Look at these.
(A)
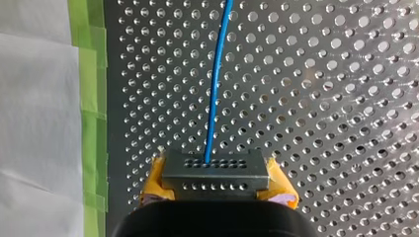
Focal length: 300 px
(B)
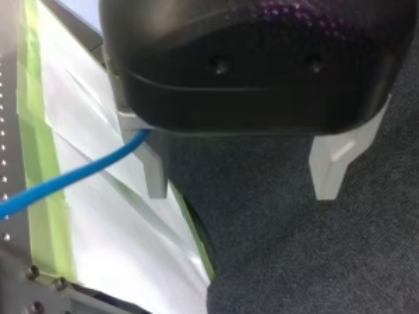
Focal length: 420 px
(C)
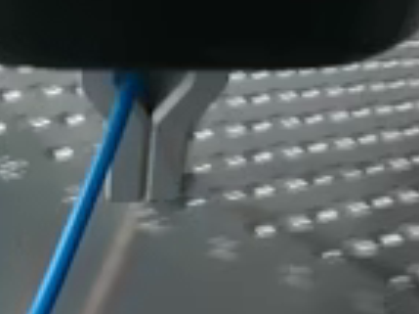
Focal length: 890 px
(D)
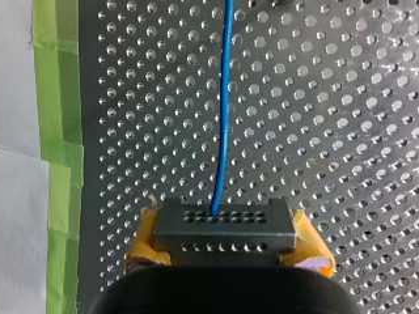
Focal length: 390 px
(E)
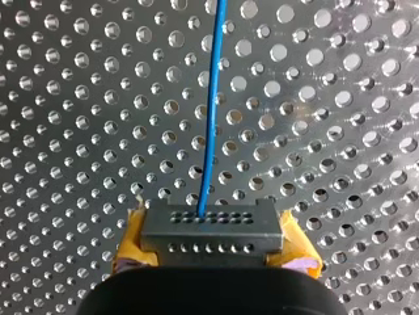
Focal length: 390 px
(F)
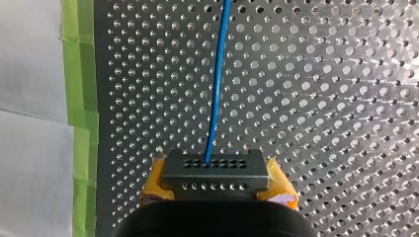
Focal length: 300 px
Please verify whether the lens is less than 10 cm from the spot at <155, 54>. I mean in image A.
No.
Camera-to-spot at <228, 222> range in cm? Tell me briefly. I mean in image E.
11.9 cm from the camera.
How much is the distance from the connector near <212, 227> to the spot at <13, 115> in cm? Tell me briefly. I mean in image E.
They're about 21.3 cm apart.
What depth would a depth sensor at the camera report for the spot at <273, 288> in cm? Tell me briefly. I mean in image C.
Roughly 23.3 cm.
